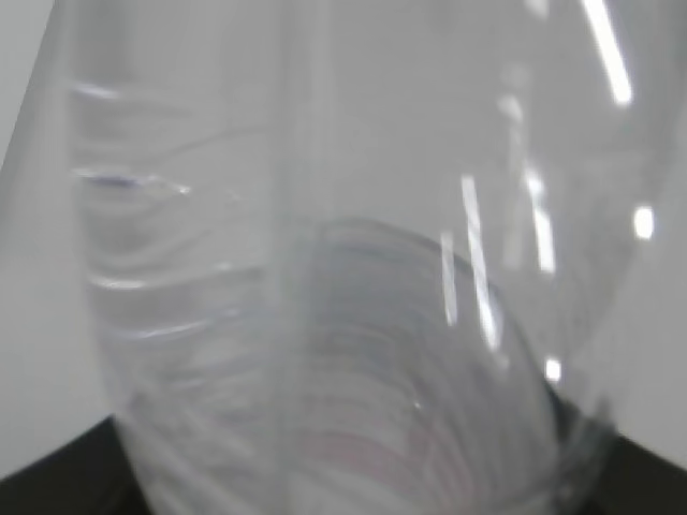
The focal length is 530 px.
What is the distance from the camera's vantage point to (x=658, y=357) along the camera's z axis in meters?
0.345

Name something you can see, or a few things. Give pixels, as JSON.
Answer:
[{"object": "bottle", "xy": [323, 267]}]

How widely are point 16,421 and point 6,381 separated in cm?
3.0

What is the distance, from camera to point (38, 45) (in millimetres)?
476

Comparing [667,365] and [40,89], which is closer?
[667,365]

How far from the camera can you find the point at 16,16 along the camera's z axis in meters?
0.458

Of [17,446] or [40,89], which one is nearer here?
[17,446]

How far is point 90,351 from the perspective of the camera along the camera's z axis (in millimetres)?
393

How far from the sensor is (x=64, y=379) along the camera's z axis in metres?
0.386

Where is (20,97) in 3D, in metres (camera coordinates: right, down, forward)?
(-0.284, -0.123, 0.464)

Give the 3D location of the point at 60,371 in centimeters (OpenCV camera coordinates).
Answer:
(-20.8, 9.8, 38.8)

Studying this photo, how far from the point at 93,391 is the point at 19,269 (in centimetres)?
11.5

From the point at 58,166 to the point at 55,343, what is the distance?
0.148 m

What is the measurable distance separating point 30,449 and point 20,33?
0.346 meters

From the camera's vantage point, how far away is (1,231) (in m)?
0.423

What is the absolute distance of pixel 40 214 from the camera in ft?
1.406

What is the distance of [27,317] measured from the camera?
401 millimetres
